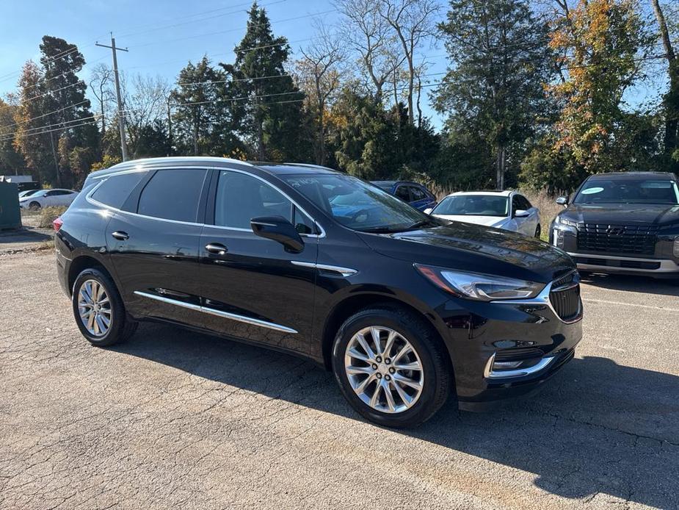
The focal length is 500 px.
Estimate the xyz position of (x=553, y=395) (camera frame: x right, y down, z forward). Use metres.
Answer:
(1.61, 1.06, 3.74)

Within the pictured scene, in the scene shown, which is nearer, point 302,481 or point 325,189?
point 302,481

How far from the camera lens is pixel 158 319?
4.57 metres

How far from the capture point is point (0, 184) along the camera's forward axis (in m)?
18.2

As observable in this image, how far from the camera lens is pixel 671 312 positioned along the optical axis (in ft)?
19.5

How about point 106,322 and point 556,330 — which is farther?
point 106,322

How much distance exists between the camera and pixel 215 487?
2721mm

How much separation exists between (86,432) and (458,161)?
35.0 meters

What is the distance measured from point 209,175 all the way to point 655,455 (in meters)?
3.79

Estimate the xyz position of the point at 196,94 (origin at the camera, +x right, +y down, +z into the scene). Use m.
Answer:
(-13.99, -15.68, 48.56)

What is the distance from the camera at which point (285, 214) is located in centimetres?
380

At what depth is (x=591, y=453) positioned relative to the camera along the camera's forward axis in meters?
2.97

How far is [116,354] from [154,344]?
0.40m

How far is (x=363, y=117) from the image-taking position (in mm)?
37906

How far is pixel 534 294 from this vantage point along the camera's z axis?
312 centimetres

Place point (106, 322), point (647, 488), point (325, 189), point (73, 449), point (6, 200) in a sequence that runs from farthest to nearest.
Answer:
point (6, 200)
point (106, 322)
point (325, 189)
point (73, 449)
point (647, 488)

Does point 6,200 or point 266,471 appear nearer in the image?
point 266,471

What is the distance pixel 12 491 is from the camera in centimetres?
272

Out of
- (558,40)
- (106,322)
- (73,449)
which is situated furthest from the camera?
(558,40)

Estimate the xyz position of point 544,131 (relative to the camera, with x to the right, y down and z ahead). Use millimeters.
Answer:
(13680, -8213, 33188)

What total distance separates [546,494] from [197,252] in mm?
2993

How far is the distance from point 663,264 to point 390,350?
18.1ft

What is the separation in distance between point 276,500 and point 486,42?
122 feet
